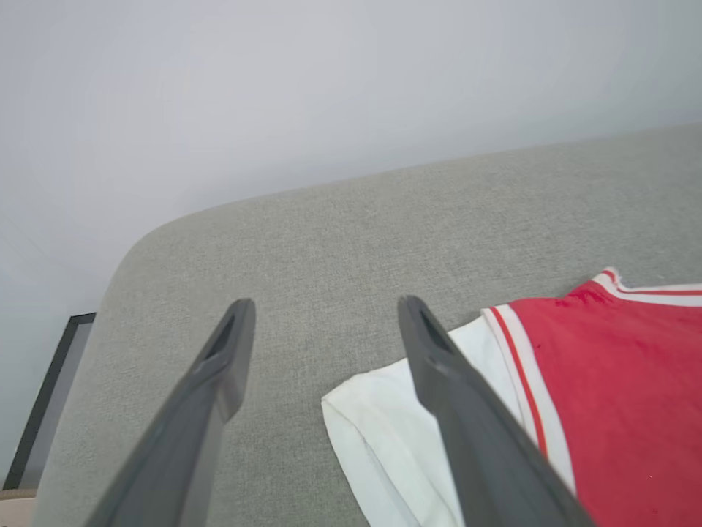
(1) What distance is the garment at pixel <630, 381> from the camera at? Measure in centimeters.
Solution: The depth of the garment at pixel <630, 381> is 23.0 cm.
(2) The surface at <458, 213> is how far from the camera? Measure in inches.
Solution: Seen from the camera, the surface at <458, 213> lies at a depth of 14.4 in.
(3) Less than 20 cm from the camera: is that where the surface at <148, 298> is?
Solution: No
